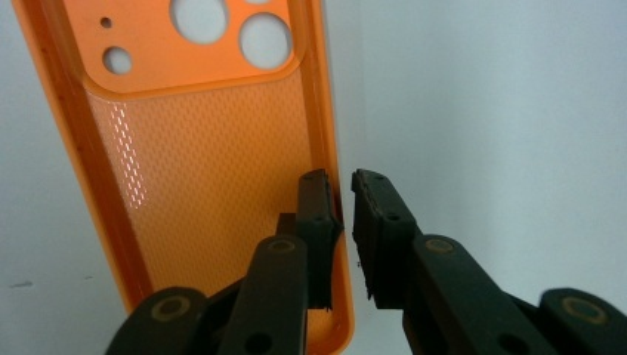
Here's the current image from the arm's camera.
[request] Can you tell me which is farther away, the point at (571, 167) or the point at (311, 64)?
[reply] the point at (571, 167)
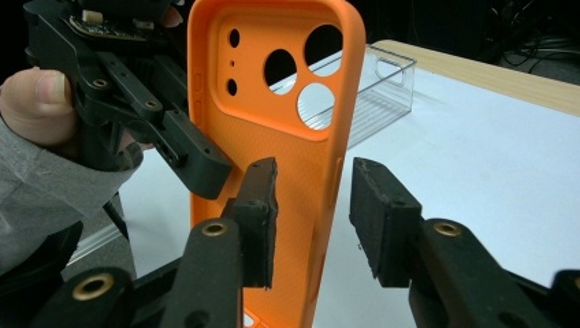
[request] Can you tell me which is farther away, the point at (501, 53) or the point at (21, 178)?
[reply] the point at (501, 53)
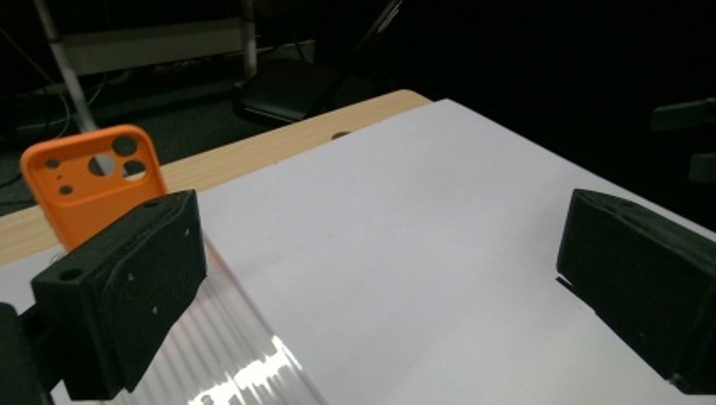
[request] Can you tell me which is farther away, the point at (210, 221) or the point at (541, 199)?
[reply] the point at (541, 199)
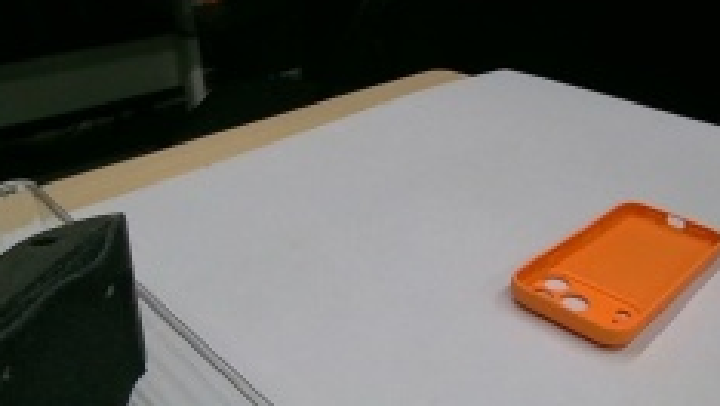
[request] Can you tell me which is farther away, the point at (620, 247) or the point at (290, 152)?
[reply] the point at (290, 152)
